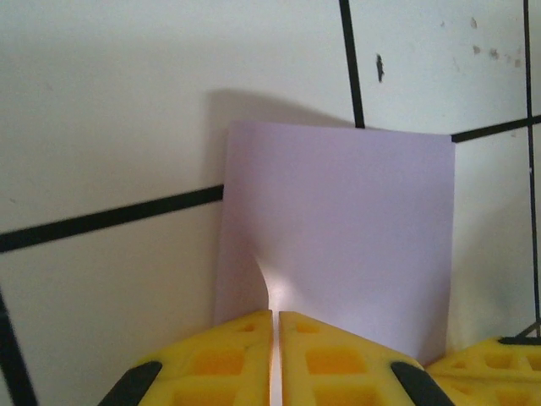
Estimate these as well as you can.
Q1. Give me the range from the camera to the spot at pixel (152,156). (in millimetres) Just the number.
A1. 77

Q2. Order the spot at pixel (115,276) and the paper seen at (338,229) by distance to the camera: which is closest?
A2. spot at pixel (115,276)

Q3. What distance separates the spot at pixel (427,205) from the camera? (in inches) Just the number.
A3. 4.8

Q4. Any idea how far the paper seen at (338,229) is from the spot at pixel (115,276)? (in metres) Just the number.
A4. 0.064

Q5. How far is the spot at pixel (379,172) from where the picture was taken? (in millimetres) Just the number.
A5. 110

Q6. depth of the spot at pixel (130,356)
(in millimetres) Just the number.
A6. 79

